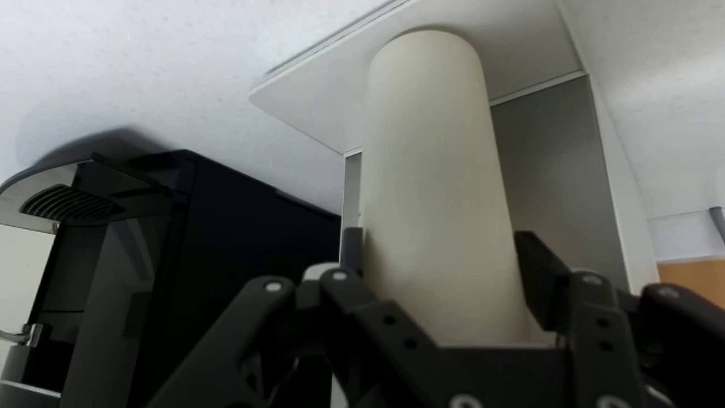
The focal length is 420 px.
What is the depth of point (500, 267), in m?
0.14
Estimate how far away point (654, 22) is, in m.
0.22
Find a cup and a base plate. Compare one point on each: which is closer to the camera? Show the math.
Cup: at (434, 153), depth: about 16.2 cm
Base plate: at (318, 96), depth: about 25.7 cm
Depths: 16.2 < 25.7
Closer to the camera: cup
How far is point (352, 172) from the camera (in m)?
0.32
